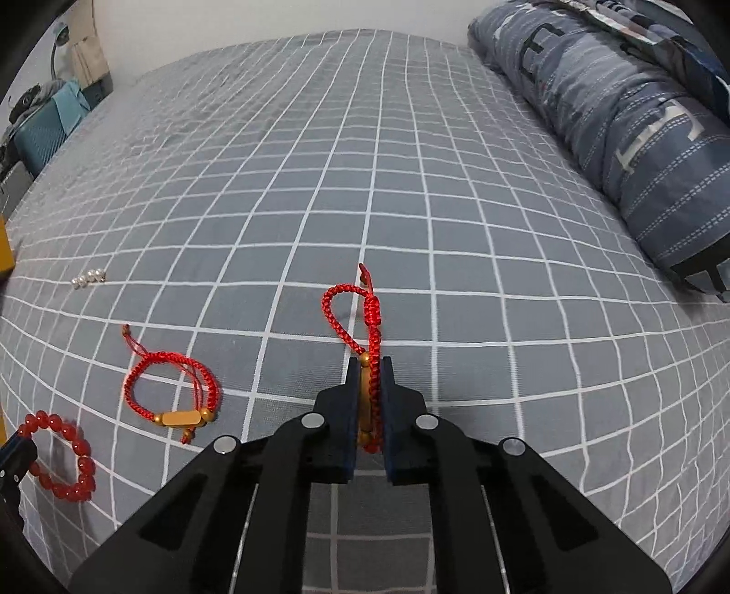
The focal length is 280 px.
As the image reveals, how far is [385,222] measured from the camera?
0.22 metres

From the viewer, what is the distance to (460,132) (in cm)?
33.5

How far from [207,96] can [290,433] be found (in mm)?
693

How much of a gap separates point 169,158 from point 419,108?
386 millimetres

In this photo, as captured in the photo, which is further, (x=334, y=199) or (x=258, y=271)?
(x=334, y=199)

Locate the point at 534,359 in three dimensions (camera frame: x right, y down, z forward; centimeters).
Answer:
(10.2, 3.9, 15.3)

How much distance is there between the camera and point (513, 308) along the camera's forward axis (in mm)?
175

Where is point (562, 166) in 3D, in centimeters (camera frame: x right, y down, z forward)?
(29.8, -20.4, 32.9)

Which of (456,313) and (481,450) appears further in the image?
(456,313)

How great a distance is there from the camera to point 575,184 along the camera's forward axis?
0.30 metres

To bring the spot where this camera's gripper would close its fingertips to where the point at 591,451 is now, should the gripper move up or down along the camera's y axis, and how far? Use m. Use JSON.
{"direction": "down", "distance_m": 0.060}

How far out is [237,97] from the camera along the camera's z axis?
0.40 meters

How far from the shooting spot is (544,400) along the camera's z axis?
138 millimetres

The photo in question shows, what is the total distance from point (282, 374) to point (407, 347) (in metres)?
0.07

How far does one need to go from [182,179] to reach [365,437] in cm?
32.9

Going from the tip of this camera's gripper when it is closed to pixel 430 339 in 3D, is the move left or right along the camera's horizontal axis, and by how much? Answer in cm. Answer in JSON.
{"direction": "right", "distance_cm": 3.3}

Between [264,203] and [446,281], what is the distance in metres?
0.17

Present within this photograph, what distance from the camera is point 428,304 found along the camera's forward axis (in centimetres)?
17.5

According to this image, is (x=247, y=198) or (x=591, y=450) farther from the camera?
(x=247, y=198)

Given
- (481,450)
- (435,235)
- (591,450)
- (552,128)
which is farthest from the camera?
(552,128)

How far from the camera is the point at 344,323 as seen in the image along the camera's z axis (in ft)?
0.55

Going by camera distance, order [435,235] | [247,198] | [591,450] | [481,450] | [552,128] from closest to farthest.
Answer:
[481,450]
[591,450]
[435,235]
[247,198]
[552,128]

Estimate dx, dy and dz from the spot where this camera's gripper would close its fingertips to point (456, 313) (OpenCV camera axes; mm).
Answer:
(52, -27, 43)

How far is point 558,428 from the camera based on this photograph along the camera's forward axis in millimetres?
127

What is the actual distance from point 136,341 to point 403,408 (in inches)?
7.29

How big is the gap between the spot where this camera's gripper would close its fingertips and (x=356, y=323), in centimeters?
4.4

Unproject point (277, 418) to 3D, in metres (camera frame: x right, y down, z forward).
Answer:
(-0.050, 0.063, 0.132)
